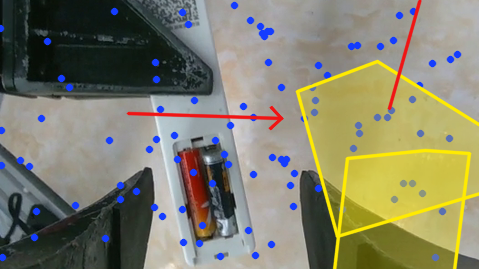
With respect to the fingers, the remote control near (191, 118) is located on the left.
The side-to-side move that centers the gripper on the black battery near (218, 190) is 0.5cm left.
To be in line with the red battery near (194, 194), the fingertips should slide 1.6cm left.
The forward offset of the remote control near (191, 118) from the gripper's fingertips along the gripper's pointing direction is 4.3cm.
